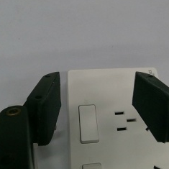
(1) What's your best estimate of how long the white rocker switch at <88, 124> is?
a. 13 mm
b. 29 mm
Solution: b.
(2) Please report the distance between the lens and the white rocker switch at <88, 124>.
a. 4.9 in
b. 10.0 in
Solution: a.
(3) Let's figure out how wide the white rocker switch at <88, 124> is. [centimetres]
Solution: 1.3 cm
